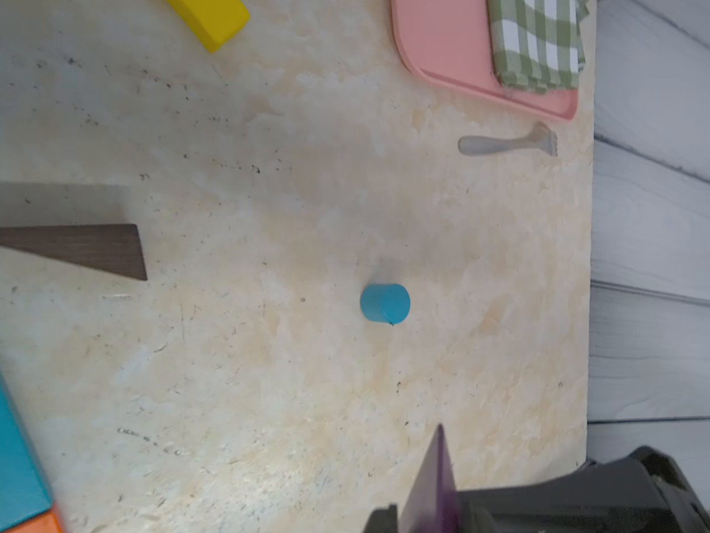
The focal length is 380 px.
From where this photo was taken, how far away is the spot at pixel (500,377), in mm? Leave out the unit.

420

The spot at pixel (396,211) vs the spot at pixel (36,489): is the first one nearer the camera?

no

From where this photo was taken, how far away is the spot at pixel (519,289), in mm? Leave out the unit.

441

How far do you reckon the spot at pixel (396,211) is from the spot at pixel (66,505), in mm? Leave out the unit.

272

Can you tell me which is farther away, the spot at pixel (410,384) or the spot at pixel (66,505)?

spot at pixel (410,384)

what is distance of the spot at pixel (99,78) to the camera
In mm, please. Leave out the unit.

226

